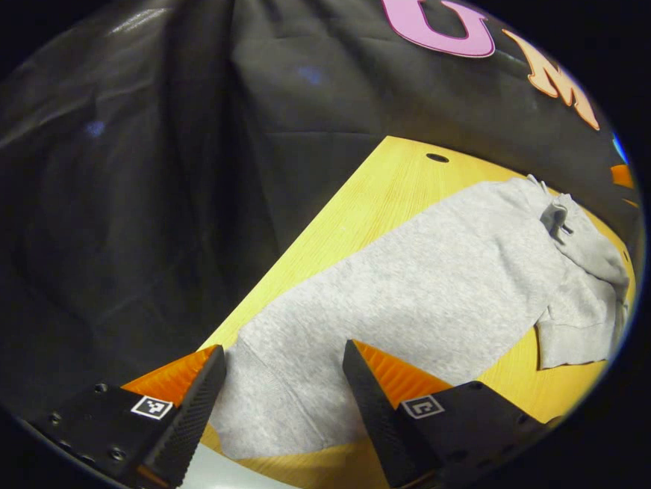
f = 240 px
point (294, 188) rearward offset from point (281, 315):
543 mm
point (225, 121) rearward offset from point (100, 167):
251 mm
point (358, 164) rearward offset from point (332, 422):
519 mm
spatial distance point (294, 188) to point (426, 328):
631 mm
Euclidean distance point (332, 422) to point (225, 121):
614 mm
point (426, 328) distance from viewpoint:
164 mm
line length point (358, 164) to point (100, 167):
592 mm
